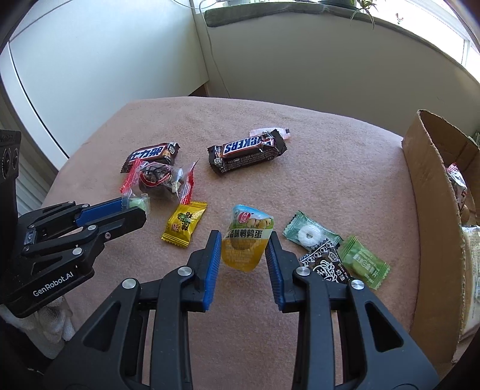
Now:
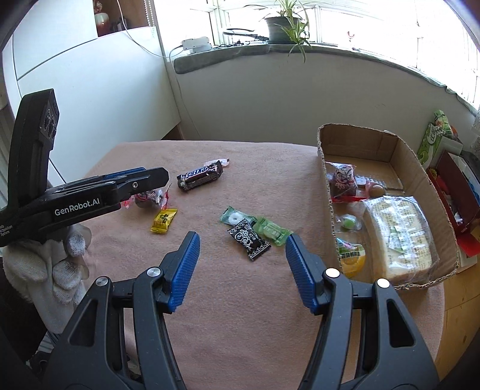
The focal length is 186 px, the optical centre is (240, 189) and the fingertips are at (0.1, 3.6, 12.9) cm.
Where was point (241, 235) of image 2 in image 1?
[323, 272]
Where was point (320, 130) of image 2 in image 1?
[419, 116]
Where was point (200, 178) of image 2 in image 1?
[248, 155]
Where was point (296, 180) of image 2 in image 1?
[386, 179]
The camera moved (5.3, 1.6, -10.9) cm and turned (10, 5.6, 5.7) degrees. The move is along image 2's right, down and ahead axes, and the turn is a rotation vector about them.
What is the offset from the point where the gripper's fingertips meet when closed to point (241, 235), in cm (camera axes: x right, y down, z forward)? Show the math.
In image 1: (323, 272)
Lens distortion: too large to triangulate
Depth ~ 21.4 cm
Right of the camera ~ 0.1 cm
Down from the camera ~ 5.5 cm
Offset = (right, down, depth) - fingertips = (0.1, 5.5, 21.4) - (0.1, 3.6, 12.9) = (0.0, 1.9, 8.5) cm
Would the fingertips close on that exact spot? no
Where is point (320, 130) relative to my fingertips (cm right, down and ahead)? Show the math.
In image 1: (419, 116)
Lens distortion: too large to triangulate
Depth ~ 26.4 cm
Right of the camera ~ 12.6 cm
Down from the camera ~ -9.4 cm
Offset = (right, down, depth) - fingertips = (12.6, -9.4, 26.4) - (0.1, 3.6, 12.9) = (12.5, -13.0, 13.5) cm
Would the fingertips close on that exact spot? no
